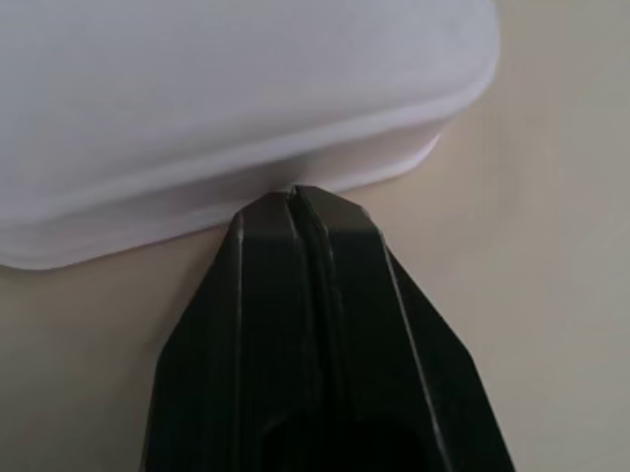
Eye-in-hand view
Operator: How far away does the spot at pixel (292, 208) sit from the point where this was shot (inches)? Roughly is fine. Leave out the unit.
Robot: 3
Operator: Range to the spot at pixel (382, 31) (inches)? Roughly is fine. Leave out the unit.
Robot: 3
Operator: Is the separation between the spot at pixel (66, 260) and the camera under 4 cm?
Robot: no
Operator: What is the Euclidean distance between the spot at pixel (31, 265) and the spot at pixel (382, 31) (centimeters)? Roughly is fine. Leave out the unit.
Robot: 6
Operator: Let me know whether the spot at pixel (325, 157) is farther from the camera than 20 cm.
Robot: no
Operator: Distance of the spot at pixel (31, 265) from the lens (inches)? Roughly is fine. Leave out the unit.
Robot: 4
